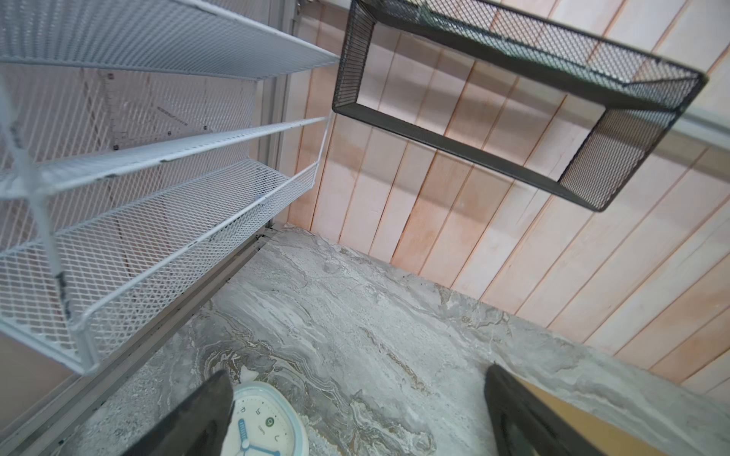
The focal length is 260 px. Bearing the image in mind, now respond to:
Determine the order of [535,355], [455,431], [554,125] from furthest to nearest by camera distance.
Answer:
1. [535,355]
2. [554,125]
3. [455,431]

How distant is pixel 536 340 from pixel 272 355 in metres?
0.479

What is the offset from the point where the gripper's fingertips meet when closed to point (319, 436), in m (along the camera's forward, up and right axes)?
(0.173, -0.145, -0.039)

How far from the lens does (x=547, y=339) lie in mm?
496

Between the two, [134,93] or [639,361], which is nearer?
[134,93]

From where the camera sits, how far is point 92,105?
7.52 inches

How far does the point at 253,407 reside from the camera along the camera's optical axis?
0.241 meters

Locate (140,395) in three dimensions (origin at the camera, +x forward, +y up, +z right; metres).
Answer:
(0.253, -0.148, -0.214)

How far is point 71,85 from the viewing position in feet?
0.579

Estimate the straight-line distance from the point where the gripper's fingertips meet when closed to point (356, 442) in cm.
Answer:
23.6

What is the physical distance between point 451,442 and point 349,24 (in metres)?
0.452

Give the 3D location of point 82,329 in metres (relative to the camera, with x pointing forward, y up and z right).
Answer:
(0.130, -0.045, -0.140)

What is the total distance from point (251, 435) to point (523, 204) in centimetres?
49.7

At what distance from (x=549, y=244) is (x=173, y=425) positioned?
0.568 meters

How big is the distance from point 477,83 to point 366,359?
416 millimetres

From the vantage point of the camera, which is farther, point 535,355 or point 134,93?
point 535,355

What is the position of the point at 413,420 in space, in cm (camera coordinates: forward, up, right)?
(30.7, -20.7, 6.7)

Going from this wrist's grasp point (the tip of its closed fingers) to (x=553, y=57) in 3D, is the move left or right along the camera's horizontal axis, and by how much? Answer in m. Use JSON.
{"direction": "right", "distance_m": 0.197}

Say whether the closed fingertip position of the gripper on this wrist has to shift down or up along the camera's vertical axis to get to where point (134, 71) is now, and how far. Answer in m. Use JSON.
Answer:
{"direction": "up", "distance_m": 0.178}

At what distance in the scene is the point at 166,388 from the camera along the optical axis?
26.3 centimetres

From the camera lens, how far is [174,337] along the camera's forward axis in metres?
0.304

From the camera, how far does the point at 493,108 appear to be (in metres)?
0.401

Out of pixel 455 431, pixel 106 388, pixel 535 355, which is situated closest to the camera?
pixel 106 388

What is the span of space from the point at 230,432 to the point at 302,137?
42.0cm

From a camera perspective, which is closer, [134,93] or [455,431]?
[134,93]

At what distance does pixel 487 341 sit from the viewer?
0.447 m

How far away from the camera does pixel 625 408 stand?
418 mm
